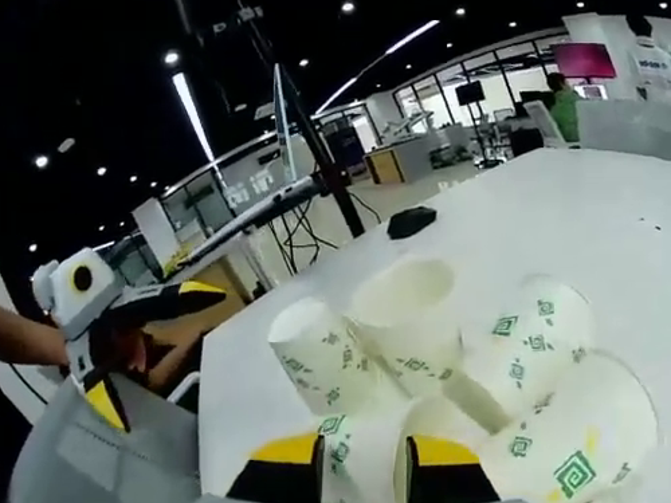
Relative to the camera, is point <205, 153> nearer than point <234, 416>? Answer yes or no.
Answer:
No
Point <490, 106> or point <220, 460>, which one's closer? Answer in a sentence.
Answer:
In the depth comparison of point <220, 460> and point <490, 106>, the closer one is point <220, 460>.
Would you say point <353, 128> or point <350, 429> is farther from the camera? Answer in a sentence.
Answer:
Seen from the camera, of point <353, 128> and point <350, 429> the further one is point <353, 128>.
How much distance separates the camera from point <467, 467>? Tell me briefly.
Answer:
The image puts point <467, 467> at a depth of 0.063 metres.
